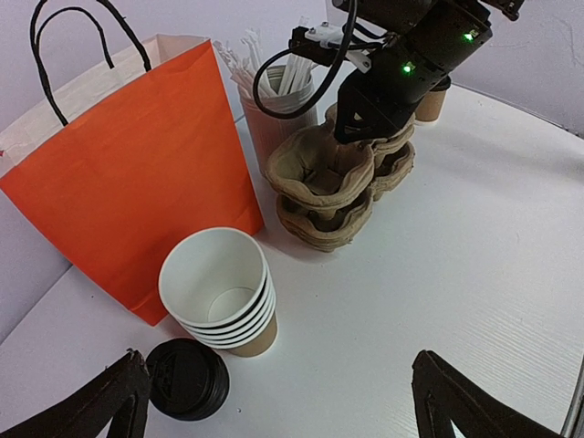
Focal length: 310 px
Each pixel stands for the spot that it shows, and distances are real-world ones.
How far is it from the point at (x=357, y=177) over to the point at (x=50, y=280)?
52.2 centimeters
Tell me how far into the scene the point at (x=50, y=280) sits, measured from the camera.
43.1 centimeters
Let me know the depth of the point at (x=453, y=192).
42.1 centimeters
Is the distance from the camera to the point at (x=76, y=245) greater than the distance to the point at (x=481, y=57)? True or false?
False
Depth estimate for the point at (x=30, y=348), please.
35.1 centimeters
